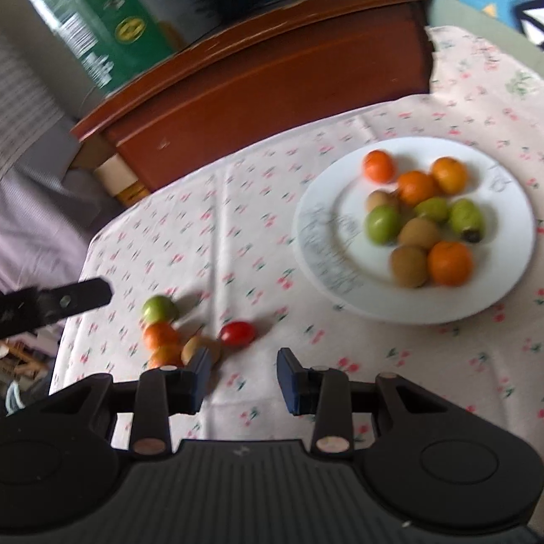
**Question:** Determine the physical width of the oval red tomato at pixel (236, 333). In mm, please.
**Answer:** 19 millimeters.

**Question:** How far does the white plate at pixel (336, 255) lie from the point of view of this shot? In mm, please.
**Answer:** 231 millimeters.

